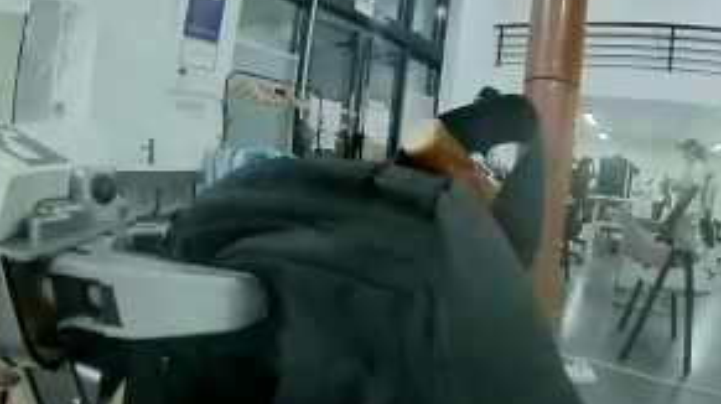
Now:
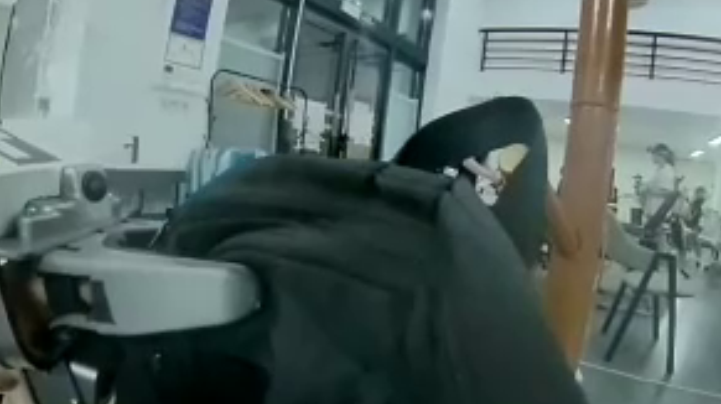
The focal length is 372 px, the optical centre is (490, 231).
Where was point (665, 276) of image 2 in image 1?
[682, 273]
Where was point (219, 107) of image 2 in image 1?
[234, 108]
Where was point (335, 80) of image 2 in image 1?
[350, 79]
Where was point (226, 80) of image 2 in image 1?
[241, 81]
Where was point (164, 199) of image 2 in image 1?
[179, 199]
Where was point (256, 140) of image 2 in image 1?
[271, 140]
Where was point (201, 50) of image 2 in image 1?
[215, 53]
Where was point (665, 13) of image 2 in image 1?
[682, 4]
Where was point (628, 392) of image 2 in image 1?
[642, 393]
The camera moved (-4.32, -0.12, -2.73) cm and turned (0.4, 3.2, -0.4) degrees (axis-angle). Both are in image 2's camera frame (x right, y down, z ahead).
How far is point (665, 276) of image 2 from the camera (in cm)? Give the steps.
In image 1: (682, 273)
Lens distortion: too large to triangulate
Estimated depth ≈ 176.2 cm
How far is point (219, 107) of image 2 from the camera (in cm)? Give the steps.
In image 1: (234, 108)
Lens distortion: too large to triangulate
Estimated depth ≈ 257.8 cm
